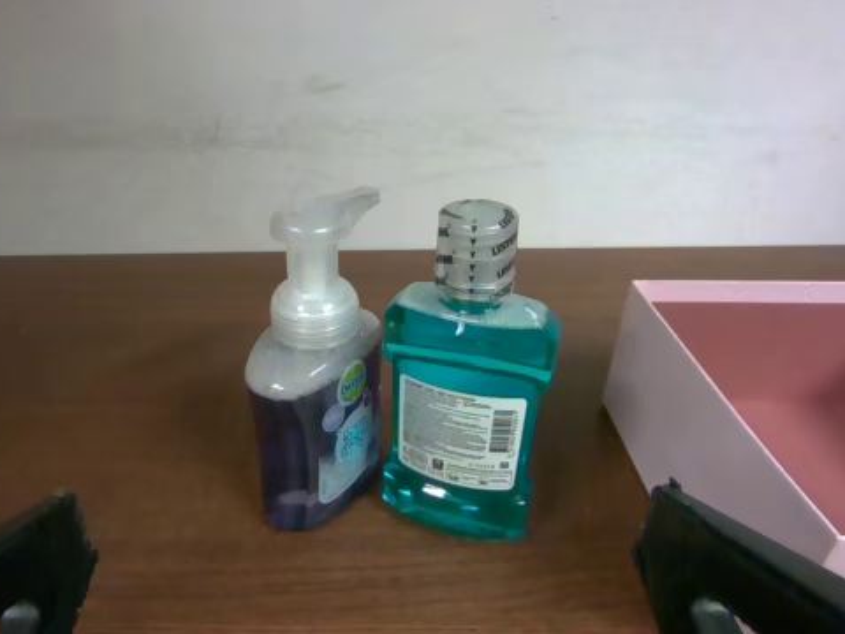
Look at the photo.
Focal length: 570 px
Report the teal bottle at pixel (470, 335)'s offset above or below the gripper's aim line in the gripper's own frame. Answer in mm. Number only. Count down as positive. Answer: 38
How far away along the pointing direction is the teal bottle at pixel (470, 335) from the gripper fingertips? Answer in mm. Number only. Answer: 137
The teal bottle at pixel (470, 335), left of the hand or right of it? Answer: right
